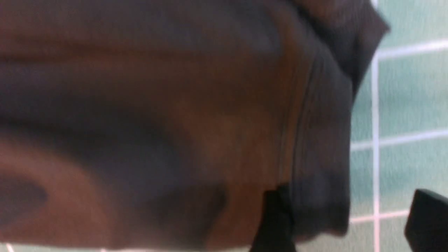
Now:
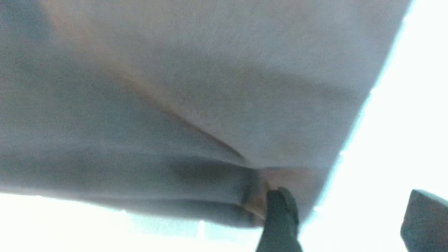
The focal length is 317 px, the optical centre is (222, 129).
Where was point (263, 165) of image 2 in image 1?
out of view
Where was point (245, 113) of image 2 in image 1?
out of view
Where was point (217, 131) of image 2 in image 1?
out of view
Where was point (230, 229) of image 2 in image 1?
out of view
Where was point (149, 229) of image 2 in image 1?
out of view
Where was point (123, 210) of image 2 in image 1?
out of view
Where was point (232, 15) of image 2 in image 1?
out of view
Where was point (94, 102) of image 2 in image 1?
out of view
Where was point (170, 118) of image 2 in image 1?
out of view
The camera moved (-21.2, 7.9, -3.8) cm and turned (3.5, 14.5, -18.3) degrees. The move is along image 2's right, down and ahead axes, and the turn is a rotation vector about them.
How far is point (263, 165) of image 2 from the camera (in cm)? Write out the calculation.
Match in image 1: out of view, so can't triangulate
Depth by eye ≈ 17.5 cm
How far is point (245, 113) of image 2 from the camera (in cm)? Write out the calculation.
Match in image 1: out of view, so can't triangulate
Depth by eye ≈ 16.2 cm
